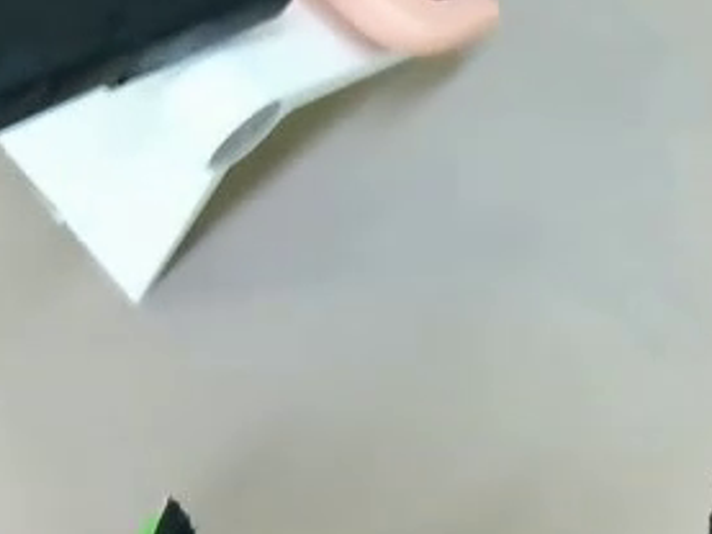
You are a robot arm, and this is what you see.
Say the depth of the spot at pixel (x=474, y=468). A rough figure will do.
~0.29 metres
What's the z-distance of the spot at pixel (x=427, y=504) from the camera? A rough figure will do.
~0.29 metres
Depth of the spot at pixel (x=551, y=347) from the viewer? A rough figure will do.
~0.29 metres
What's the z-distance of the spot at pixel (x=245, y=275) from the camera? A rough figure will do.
~0.29 metres
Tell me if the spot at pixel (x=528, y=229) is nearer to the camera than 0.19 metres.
No
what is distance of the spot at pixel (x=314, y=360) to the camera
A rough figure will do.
~0.29 metres
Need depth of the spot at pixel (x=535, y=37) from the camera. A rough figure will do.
~0.29 metres
